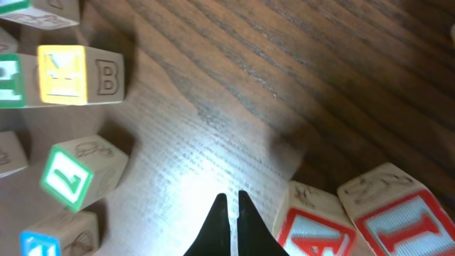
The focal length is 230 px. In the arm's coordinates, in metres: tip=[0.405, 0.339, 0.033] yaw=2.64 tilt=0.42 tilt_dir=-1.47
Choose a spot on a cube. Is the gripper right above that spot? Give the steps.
Cube: at (86, 164)
Where the gripper would land: (242, 181)
Gap right in the picture ≈ -0.082 m
Gap up in the picture ≈ 0.011 m
Picture right, in the arm's axes = (cos(yaw), sin(yaw)) = (cos(2.64), sin(2.64)) = (-0.877, 0.481)
Picture up, in the arm's axes = (-sin(yaw), cos(yaw)) = (-0.481, -0.877)
Move = gap right × picture right + gap up × picture up = -0.082 × (-0.877, 0.481) + 0.011 × (-0.481, -0.877) = (0.067, -0.049) m
New position = tip + move = (0.405, 0.339) + (0.067, -0.049) = (0.472, 0.290) m
Length of the move = √(0.067² + (-0.049)²) = 0.083 m
Lined up (within 0.02 m)? 0.083 ≥ 0.02, so no
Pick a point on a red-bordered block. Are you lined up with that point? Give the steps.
Red-bordered block: at (408, 228)
Where the gripper would land: (242, 181)
Gap right in the picture ≈ 0.070 m
Gap up in the picture ≈ -0.003 m
Picture right, in the arm's axes = (cos(yaw), sin(yaw)) = (cos(2.64), sin(2.64)) = (-0.877, 0.481)
Picture up, in the arm's axes = (-sin(yaw), cos(yaw)) = (-0.481, -0.877)
Move = gap right × picture right + gap up × picture up = 0.070 × (-0.877, 0.481) + (-0.003) × (-0.481, -0.877) = (-0.060, 0.036) m
New position = tip + move = (0.405, 0.339) + (-0.060, 0.036) = (0.345, 0.375) m
Length of the move = √((-0.060)² + 0.036²) = 0.070 m
Lined up (within 0.02 m)? 0.070 ≥ 0.02, so no
